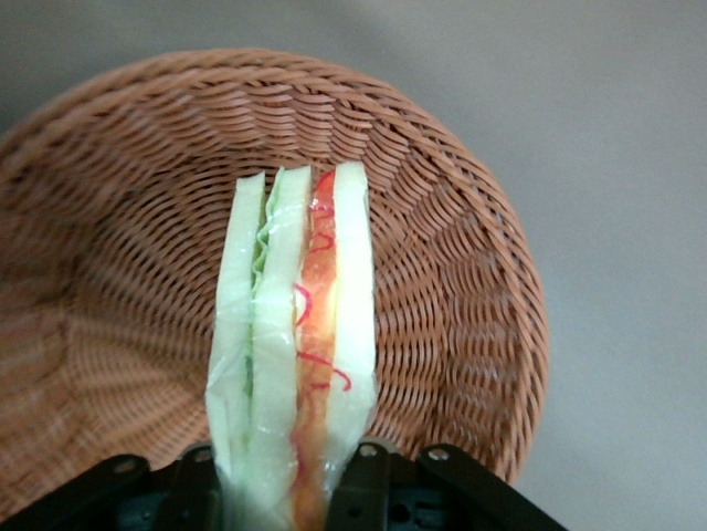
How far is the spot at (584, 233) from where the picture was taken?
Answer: Around 0.27 m.
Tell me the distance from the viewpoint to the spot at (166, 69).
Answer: Around 0.18 m.
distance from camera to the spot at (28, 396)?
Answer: Around 0.22 m.
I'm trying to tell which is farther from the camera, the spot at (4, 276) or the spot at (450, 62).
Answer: The spot at (450, 62).
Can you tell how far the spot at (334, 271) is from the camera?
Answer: Around 0.13 m.
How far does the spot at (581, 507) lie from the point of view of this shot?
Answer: Around 0.29 m.
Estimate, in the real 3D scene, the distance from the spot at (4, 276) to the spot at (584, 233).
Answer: Around 0.32 m.
